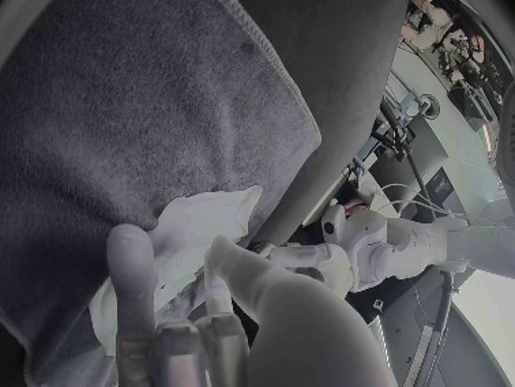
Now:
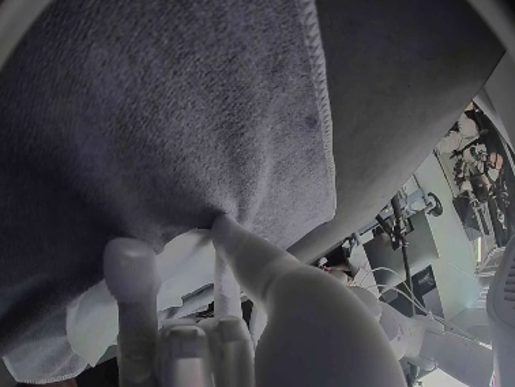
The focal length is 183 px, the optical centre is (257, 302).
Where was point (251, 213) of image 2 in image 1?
[227, 159]
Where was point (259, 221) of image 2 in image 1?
[242, 167]
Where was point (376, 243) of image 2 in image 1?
[381, 162]
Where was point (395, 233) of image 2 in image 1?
[397, 144]
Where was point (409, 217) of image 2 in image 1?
[408, 125]
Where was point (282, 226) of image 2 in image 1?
[270, 167]
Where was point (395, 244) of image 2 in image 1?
[400, 155]
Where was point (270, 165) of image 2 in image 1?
[227, 105]
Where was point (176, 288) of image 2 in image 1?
[185, 265]
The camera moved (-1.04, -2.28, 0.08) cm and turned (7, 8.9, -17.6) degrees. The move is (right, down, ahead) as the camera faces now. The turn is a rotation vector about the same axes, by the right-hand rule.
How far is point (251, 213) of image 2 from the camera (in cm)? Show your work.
Match in image 1: (227, 159)
Lens distortion: too large to triangulate
Depth: about 12.4 cm
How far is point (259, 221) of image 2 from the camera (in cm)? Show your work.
Match in image 1: (242, 167)
Lens distortion: too large to triangulate
Depth: about 14.6 cm
